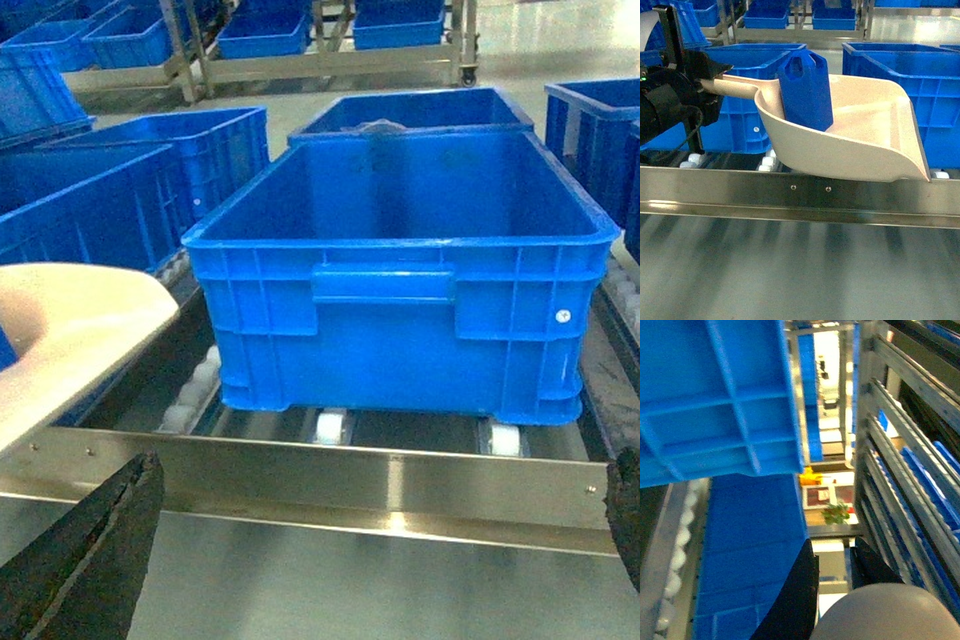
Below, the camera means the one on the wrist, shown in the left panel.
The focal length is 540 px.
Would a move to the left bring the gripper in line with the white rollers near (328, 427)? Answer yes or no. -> Yes.
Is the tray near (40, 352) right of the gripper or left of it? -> Left.
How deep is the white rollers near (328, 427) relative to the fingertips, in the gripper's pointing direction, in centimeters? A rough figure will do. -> Approx. 28 centimeters.
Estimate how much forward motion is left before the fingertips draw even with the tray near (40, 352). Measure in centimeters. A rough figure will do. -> Approx. 22 centimeters.
